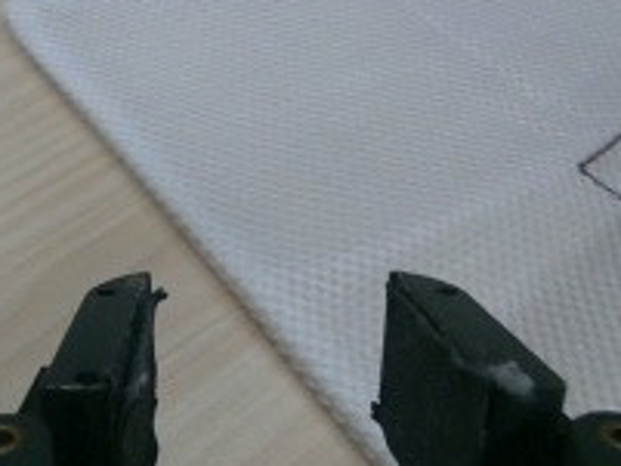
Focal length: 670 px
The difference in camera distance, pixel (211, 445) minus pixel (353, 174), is -2.6 inches.
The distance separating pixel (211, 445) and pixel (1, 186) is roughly 4.4 inches.
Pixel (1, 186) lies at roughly 8.3 inches from the camera.
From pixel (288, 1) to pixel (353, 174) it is 4.0 inches.
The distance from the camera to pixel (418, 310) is 3.6 inches.
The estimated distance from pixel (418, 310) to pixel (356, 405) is 3.8 inches.
